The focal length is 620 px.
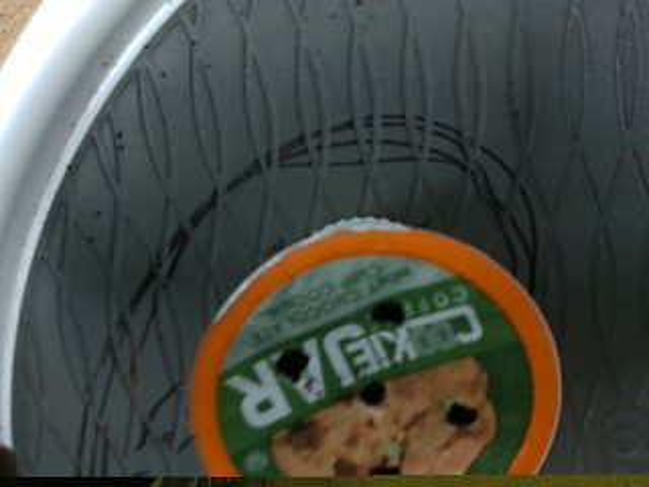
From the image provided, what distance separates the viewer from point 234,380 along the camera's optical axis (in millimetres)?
86

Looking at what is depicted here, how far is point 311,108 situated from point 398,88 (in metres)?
0.02

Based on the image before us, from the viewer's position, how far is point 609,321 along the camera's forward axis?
0.423 ft

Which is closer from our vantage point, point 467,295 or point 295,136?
point 467,295

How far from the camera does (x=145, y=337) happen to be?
131 mm

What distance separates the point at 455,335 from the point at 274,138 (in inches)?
2.22

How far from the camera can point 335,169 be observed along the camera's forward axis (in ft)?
0.40

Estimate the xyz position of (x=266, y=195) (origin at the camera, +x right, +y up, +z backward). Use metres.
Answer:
(-0.014, 0.009, -0.124)

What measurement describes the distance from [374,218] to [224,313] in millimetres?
50

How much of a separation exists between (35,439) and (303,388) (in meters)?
0.08

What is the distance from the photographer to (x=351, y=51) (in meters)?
0.12

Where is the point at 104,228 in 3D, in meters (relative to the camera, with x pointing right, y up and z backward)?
(-0.046, 0.003, -0.125)

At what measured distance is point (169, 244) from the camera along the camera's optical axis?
0.13 meters

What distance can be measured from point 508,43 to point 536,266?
44 mm

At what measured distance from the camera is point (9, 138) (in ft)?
0.37

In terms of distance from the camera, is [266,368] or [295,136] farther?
[295,136]

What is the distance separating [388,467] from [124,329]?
6.7cm

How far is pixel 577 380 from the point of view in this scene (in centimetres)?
13.2

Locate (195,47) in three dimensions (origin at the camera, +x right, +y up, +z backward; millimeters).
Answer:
(-26, 36, -117)

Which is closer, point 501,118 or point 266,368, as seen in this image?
point 266,368

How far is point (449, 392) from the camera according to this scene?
0.286 feet
